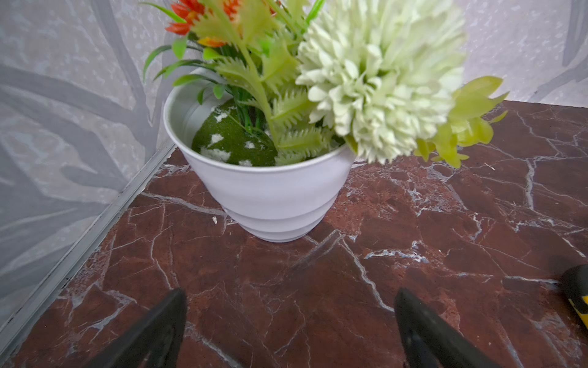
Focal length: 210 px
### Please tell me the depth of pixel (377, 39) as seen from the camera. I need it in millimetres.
Approximately 64 millimetres.

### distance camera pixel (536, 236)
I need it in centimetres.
I'd estimate 19.4 centimetres.

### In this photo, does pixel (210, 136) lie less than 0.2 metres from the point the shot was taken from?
yes

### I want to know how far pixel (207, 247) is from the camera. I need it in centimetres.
About 19.2 centimetres from the camera.

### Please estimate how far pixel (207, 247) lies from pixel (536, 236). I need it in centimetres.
It comes to 31.1 centimetres.

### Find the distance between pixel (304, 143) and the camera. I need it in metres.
Approximately 0.104 metres.

